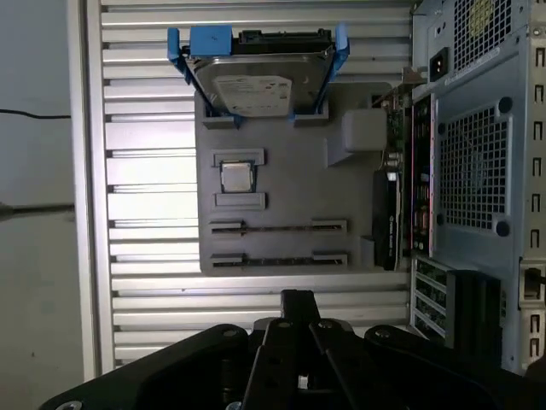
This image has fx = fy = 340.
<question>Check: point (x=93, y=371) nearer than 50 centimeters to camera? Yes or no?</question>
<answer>yes</answer>
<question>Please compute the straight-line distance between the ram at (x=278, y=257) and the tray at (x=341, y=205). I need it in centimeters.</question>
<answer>9.0</answer>
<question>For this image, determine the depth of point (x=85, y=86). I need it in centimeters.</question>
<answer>37.3</answer>
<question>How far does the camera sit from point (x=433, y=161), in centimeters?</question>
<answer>31.5</answer>
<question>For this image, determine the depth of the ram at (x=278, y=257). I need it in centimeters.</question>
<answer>37.2</answer>
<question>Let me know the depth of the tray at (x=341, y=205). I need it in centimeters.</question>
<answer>36.9</answer>
